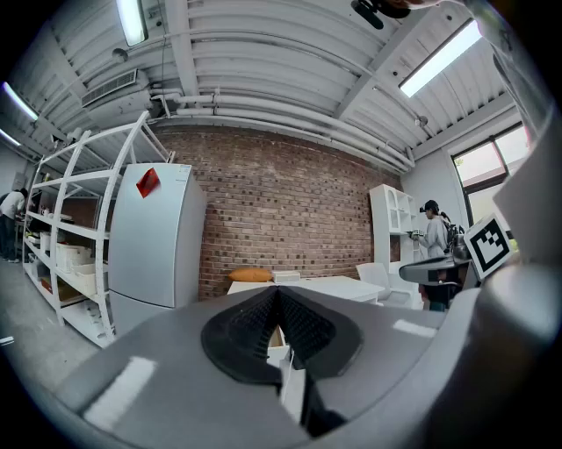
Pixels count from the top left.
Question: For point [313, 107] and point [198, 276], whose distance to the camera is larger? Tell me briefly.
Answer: Looks like point [313, 107].

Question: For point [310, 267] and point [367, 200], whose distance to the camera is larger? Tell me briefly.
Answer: Looks like point [367, 200].

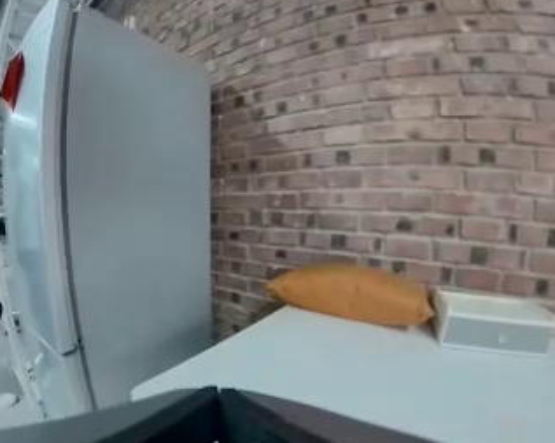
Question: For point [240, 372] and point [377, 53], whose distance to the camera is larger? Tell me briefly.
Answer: Looks like point [377, 53].

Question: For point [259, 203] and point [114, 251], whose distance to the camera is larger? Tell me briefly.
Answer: Looks like point [259, 203].

